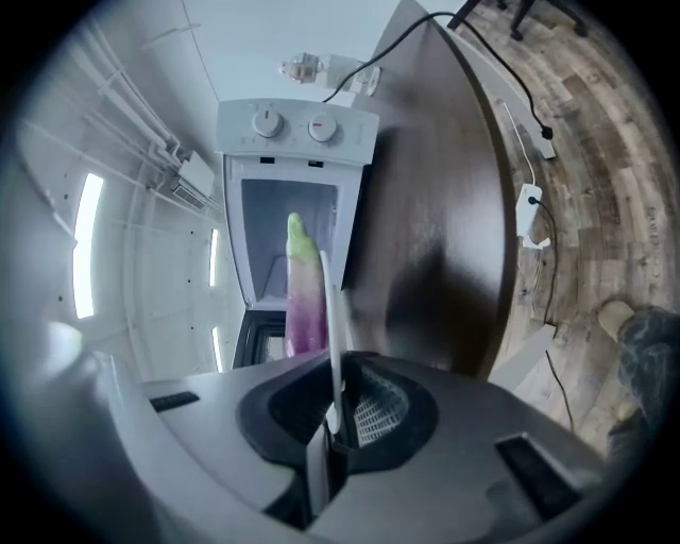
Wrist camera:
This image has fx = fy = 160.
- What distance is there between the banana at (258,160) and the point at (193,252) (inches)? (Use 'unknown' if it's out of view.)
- unknown
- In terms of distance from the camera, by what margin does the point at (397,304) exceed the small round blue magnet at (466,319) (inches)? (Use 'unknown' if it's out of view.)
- unknown
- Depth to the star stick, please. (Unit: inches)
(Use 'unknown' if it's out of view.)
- unknown
